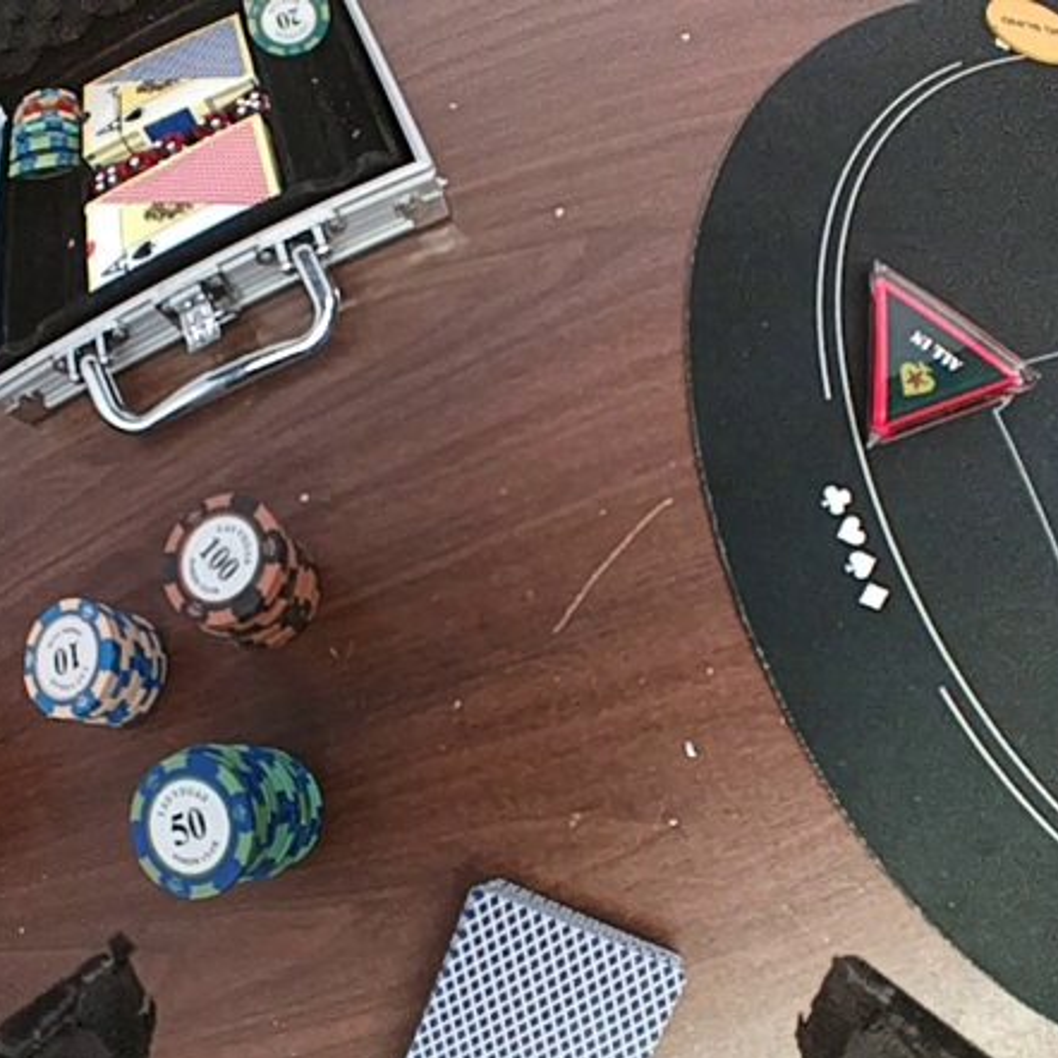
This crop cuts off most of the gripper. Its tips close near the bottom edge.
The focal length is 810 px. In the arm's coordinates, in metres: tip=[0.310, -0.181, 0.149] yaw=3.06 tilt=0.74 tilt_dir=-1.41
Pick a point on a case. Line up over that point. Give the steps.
Case: at (362, 185)
Spot straight below the gripper: (569, 918)
Offset right in the image ≈ -0.062 m
Offset up in the image ≈ 0.243 m
Image right, in the arm's axes = (cos(yaw), sin(yaw)) = (cos(3.06), sin(3.06)) = (-0.997, 0.082)
Image up, in the arm's axes = (-sin(yaw), cos(yaw)) = (-0.082, -0.997)
Move = offset right × image right + offset up × image up = -0.062 × (-0.997, 0.082) + 0.243 × (-0.082, -0.997) = (0.042, -0.247) m
New position = tip + move = (0.310, -0.181) + (0.042, -0.247) = (0.352, -0.428) m
Length of the move = √(0.042² + (-0.247)²) = 0.251 m
Lined up to begin with (within 0.02 m)? 0.251 ≥ 0.02, so no
